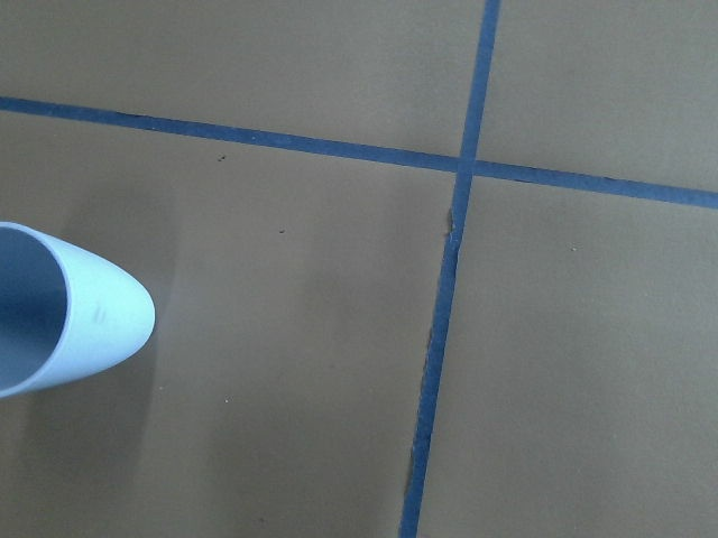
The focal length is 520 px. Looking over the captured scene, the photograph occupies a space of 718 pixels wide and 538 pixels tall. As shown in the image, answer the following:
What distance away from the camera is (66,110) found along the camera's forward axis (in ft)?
1.170

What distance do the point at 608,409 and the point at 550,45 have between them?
231mm

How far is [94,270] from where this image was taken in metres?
0.261

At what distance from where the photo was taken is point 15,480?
324mm

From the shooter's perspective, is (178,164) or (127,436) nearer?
(127,436)

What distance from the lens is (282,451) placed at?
314 millimetres

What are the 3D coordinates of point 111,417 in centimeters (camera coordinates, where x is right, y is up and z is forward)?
(-15.6, -9.4, 32.5)

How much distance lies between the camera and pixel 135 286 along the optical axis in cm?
31.0

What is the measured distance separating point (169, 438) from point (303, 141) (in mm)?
206

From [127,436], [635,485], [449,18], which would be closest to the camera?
[635,485]

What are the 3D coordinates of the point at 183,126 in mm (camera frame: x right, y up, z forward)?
(-119, 95, 348)

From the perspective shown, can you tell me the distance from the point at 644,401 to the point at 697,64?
8.41 inches

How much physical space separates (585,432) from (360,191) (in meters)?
0.197

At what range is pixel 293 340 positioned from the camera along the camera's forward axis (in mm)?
323

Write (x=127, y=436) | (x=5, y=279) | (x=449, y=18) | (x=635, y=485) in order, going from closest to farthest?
(x=5, y=279) < (x=635, y=485) < (x=127, y=436) < (x=449, y=18)

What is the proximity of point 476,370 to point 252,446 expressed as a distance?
143 millimetres

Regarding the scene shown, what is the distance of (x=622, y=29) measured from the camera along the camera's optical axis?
13.12 inches

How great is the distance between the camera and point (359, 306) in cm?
32.2

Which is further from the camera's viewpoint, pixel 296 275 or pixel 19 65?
pixel 19 65

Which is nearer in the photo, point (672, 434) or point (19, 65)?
point (672, 434)

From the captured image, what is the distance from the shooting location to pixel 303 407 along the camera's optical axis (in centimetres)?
31.7

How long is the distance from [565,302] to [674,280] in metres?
0.065

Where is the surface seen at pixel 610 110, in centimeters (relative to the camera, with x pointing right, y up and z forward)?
(15.8, 9.9, 32.6)
